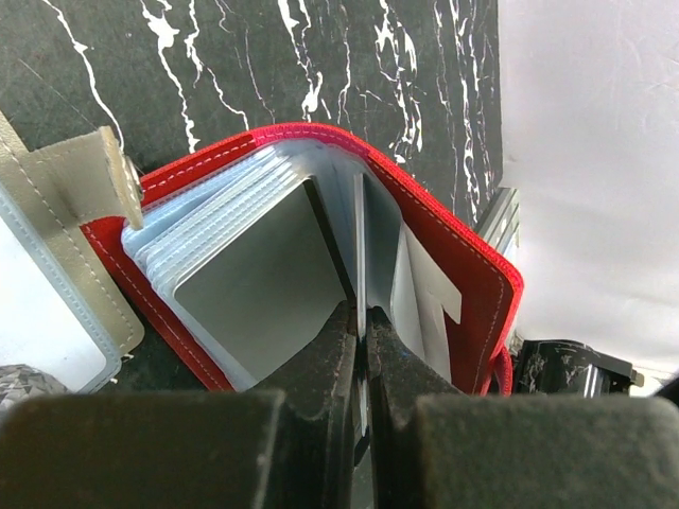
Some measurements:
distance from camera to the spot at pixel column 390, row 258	14.5 centimetres.
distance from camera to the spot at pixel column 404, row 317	14.8 centimetres.
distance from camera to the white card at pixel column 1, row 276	11.0 centimetres.
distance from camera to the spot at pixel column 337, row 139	13.9 centimetres.
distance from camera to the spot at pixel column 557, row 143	52.0 centimetres.
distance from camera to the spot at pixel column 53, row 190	12.1 centimetres.
